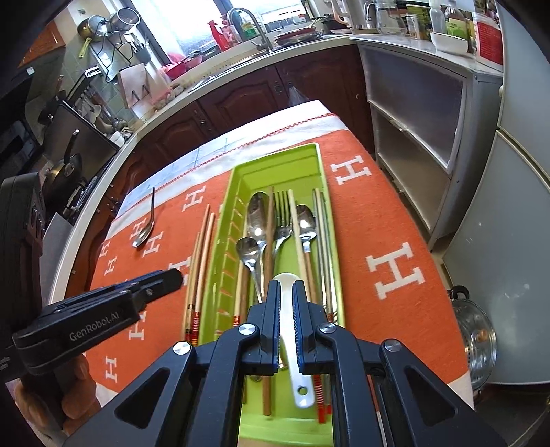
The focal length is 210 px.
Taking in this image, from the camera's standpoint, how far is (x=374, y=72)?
604 mm

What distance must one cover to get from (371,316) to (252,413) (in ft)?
0.46

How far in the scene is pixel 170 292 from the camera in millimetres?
151

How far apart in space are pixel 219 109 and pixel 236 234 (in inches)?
31.95

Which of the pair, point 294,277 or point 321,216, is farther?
point 321,216

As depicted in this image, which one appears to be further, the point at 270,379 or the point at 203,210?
the point at 203,210

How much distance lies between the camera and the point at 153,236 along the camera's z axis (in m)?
0.34

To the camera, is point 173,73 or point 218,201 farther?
point 173,73

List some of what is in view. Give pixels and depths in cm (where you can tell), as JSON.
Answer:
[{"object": "lone metal spoon", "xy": [145, 227], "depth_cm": 35.9}, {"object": "white ceramic spoon", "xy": [287, 309]}, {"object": "steel pot", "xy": [476, 347]}, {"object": "lime green utensil tray", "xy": [311, 151], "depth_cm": 25.4}, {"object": "fork", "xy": [282, 220], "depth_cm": 23.7}]

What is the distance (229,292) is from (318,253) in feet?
0.31

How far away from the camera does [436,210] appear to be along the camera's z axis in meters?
0.62

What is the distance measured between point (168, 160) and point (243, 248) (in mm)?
972

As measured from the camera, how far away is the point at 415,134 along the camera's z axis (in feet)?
1.81

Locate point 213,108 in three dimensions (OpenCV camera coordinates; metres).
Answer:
(-0.309, -0.559, 0.771)

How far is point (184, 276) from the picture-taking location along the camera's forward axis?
25.9 cm

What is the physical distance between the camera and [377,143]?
3.079 feet

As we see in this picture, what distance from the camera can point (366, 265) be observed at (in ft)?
0.62

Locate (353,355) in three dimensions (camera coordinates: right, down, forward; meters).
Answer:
(0.024, 0.042, 0.063)
